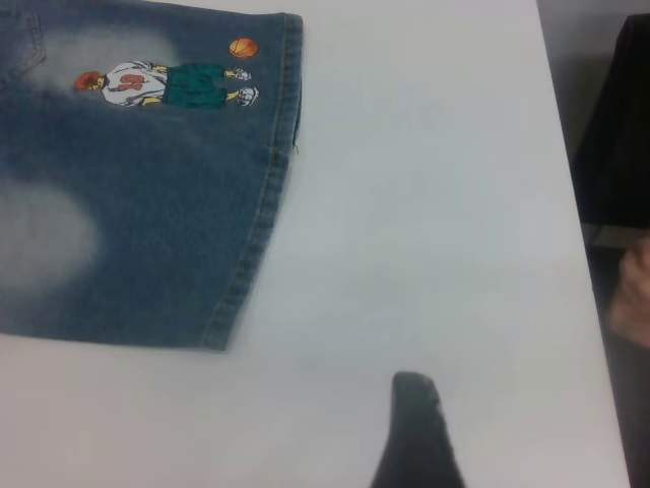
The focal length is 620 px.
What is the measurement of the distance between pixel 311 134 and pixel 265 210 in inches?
3.73

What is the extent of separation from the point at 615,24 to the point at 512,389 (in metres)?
0.68

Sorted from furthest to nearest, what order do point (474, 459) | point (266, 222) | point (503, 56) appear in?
point (503, 56) → point (266, 222) → point (474, 459)

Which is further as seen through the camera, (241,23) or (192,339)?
(241,23)

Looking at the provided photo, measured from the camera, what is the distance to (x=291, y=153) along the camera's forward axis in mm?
541

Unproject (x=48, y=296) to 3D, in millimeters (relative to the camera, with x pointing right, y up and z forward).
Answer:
(-199, -34, 456)

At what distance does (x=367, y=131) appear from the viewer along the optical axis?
55.8 centimetres

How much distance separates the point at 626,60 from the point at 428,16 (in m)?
0.24

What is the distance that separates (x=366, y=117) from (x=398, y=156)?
5.4 centimetres

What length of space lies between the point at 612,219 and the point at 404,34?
396 millimetres

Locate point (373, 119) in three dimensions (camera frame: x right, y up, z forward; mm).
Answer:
(49, 120, 567)

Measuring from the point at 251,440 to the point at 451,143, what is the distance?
31.0 cm

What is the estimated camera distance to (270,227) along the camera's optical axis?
495 millimetres

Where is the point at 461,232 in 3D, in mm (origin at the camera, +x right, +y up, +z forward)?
(114, 14, 498)

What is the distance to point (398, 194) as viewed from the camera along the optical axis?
1.698ft

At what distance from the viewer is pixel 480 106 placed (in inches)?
22.83

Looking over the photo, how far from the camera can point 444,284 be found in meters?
0.47

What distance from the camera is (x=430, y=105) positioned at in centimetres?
57.9

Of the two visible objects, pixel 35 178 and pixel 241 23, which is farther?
pixel 241 23

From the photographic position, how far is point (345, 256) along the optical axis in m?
0.48

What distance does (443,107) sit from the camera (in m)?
0.58

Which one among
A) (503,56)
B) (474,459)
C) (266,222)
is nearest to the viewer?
(474,459)

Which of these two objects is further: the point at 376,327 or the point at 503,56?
the point at 503,56
